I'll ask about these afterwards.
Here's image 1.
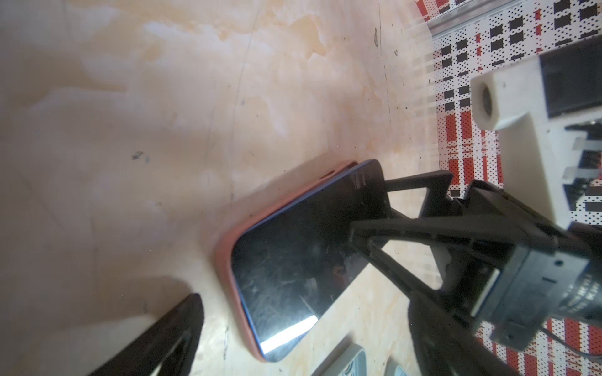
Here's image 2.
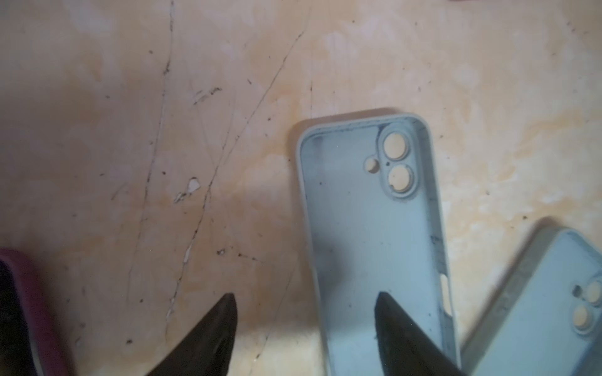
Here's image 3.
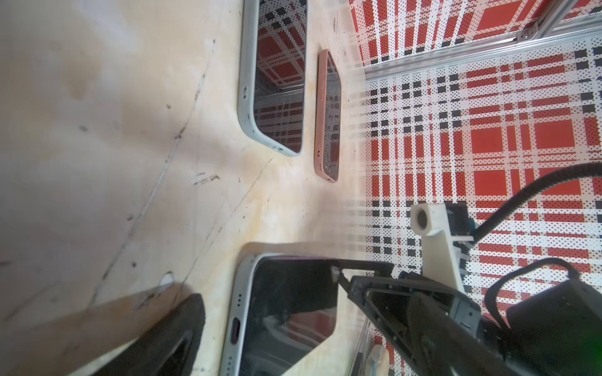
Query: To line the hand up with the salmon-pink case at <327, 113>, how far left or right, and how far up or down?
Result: 2.9 centimeters right, then 4.6 centimeters up
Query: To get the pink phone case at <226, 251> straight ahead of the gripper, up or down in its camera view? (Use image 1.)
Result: up
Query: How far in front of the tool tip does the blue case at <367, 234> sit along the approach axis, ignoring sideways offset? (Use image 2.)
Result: around 3.3 centimeters
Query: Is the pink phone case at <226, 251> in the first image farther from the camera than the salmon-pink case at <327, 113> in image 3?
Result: nope
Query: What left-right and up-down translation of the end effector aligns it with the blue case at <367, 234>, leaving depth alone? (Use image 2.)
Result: 3.6 centimeters right, then 1.2 centimeters up
